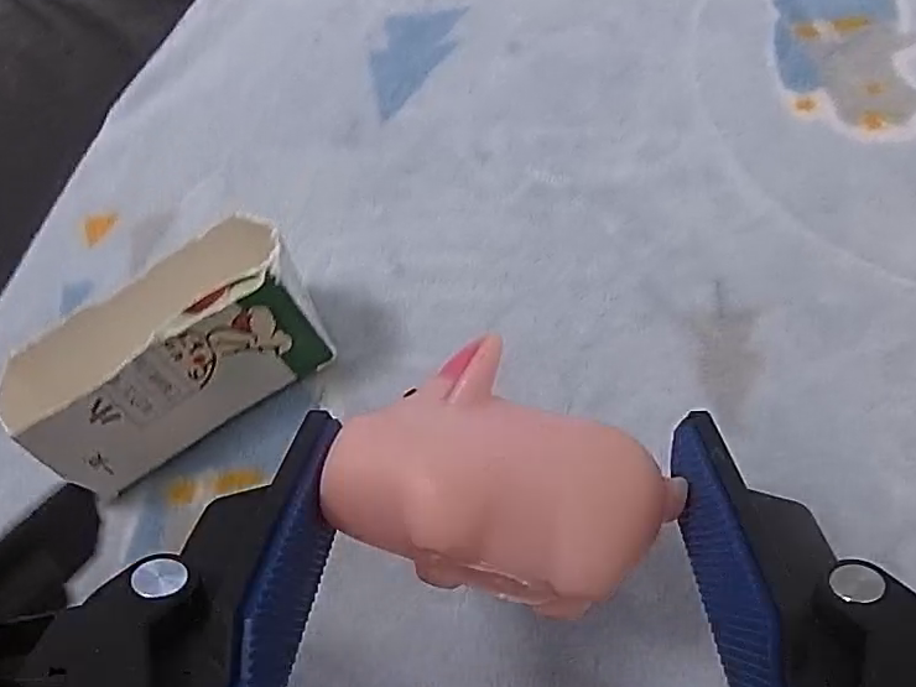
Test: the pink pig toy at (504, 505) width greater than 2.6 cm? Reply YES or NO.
YES.

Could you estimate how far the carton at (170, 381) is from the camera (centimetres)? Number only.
16.6

